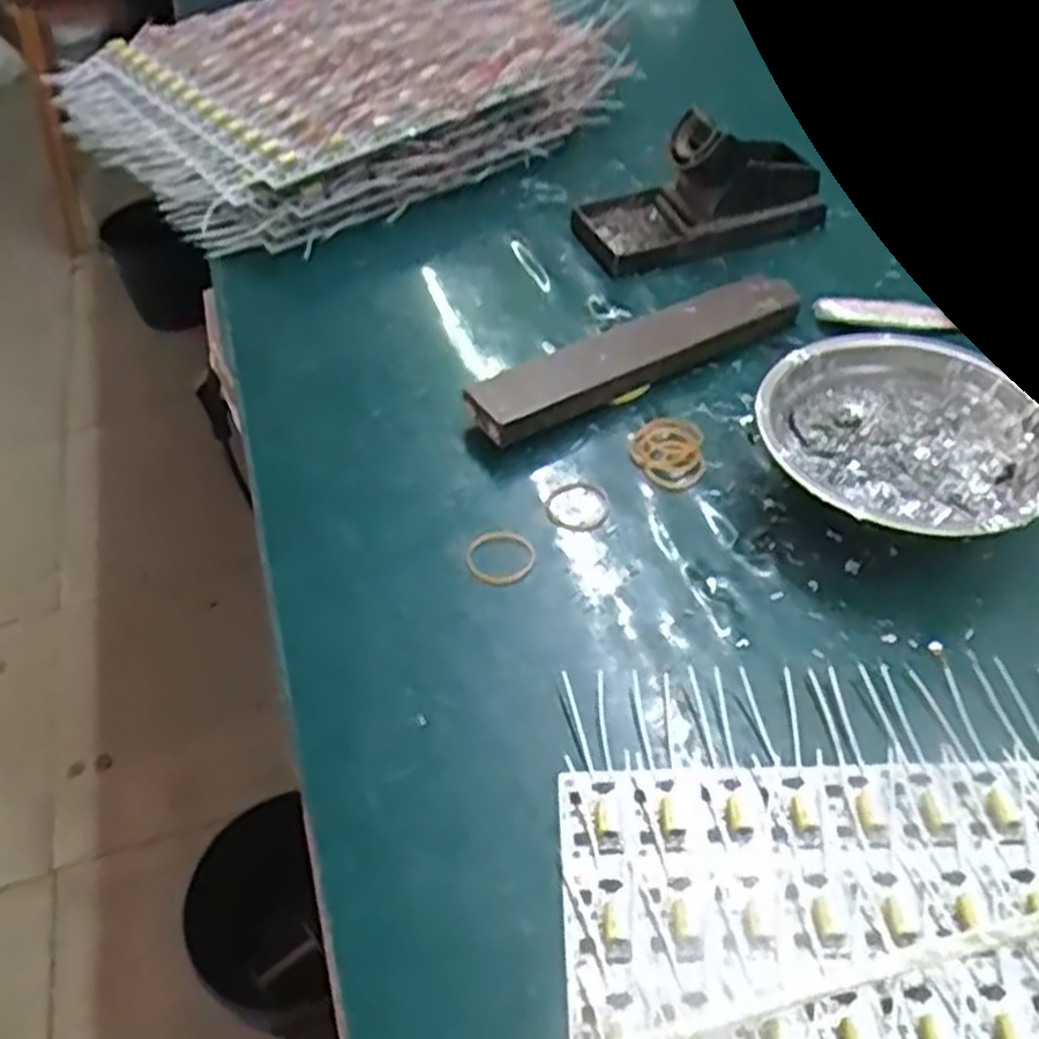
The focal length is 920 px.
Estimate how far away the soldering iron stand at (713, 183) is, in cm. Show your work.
Endpoints: (572, 230), (818, 170)
Physical span ≈ 15.4 cm
Apparent span = √((818 − 572)² + (230 − 170)²) = 253 px
Depth = focal length × physical span ÷ apparent span = 920 × 15.4 ÷ 253 = 56.0 cm
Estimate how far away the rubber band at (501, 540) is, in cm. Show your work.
Endpoints: (465, 559), (536, 559)
Physical span ≈ 3.1 cm
Apparent span = 536 − 465 = 71 px
Depth = focal length × physical span ÷ apparent span = 920 × 3.1 ÷ 71 = 40.2 cm
